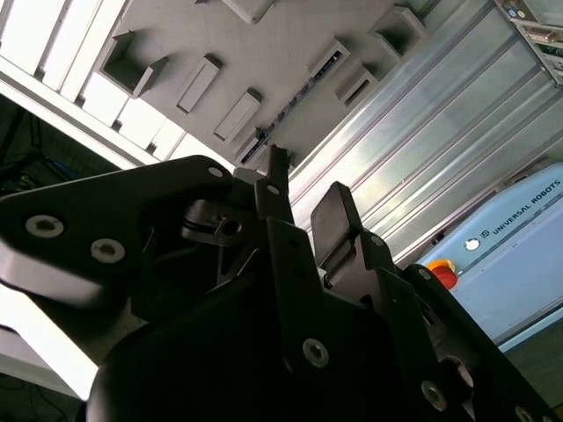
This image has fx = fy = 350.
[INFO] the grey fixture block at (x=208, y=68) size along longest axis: 57 mm
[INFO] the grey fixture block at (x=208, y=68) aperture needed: 18 mm
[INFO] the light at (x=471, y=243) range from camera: 389 mm
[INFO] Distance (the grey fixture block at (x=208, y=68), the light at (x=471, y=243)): 335 mm
